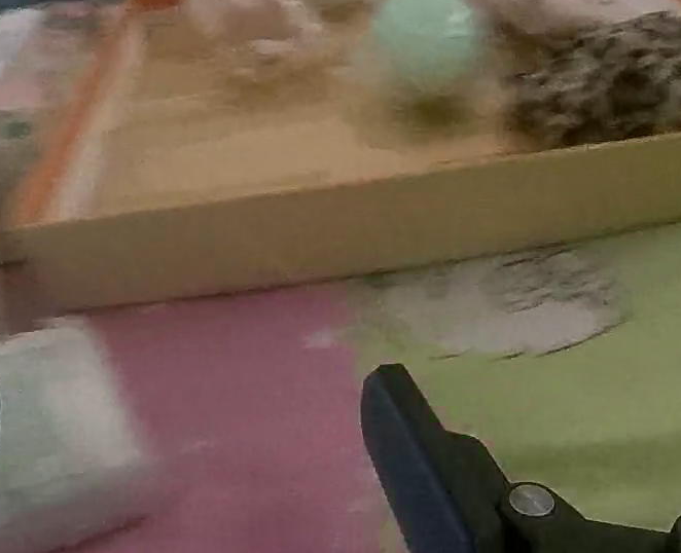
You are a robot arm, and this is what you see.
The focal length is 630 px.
viewer distance to the mint-green ball at (426, 42): 22.8cm.
depth separation the orange-rimmed tray at (405, 222) to the spot at pixel (77, 107): 5.0cm.
Euclidean distance the mint-green ball at (426, 42) to the orange-rimmed tray at (405, 222): 9.1cm.
deeper object, the spot at pixel (597, 303) vs the leopard-print scrunchie at (611, 94): The leopard-print scrunchie at (611, 94).
farther object (the spot at pixel (355, 112) | the spot at pixel (580, 395)): The spot at pixel (355, 112).
camera range to the spot at pixel (673, 469): 13.1cm.
